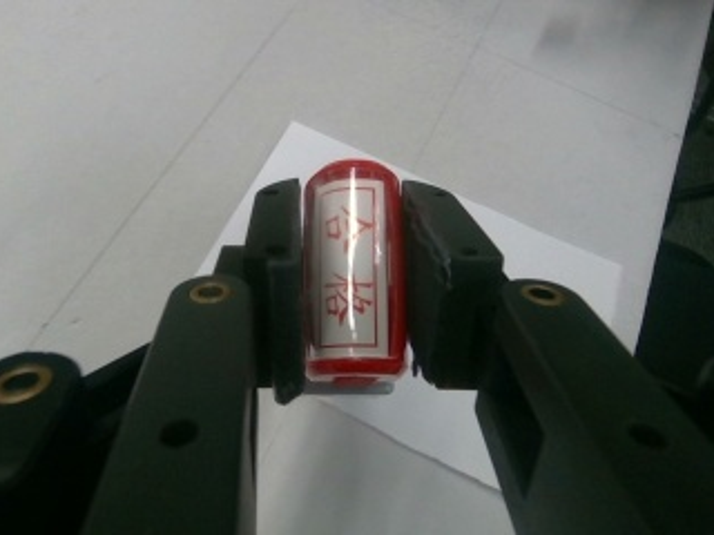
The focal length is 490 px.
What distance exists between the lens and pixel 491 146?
8.95 inches

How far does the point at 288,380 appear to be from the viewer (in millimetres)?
90

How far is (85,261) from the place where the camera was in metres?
0.177

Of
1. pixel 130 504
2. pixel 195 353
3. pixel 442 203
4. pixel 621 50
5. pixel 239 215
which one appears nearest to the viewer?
pixel 130 504

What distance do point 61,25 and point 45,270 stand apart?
12.8 centimetres

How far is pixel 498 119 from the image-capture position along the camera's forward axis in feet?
0.770

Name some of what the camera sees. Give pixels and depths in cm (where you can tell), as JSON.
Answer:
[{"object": "small stamp", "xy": [353, 277], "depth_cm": 10.0}, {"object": "paper", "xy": [516, 268]}]

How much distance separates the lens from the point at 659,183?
23.4 cm

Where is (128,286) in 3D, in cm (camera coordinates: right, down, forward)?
(-8.6, 0.7, 17.6)

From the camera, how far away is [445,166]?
0.219 metres

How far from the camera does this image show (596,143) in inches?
9.35

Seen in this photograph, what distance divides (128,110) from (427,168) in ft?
0.441

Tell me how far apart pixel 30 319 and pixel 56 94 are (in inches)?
4.10

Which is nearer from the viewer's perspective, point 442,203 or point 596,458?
point 596,458

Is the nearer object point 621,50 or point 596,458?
point 596,458

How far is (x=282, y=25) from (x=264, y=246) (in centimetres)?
19.3

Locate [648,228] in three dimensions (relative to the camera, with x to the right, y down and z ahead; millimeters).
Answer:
(127, -17, 222)

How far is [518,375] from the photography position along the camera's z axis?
7.3cm
